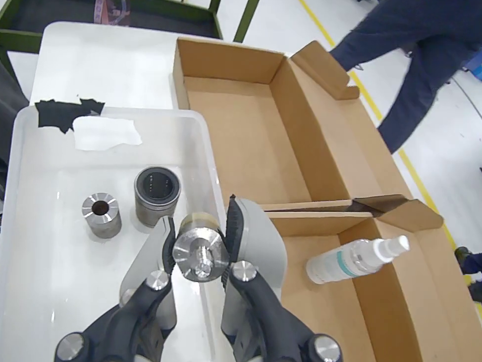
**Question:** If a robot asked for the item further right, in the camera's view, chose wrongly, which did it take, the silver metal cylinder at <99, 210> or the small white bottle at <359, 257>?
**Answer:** the silver metal cylinder

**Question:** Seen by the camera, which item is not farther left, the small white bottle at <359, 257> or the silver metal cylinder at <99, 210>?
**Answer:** the small white bottle

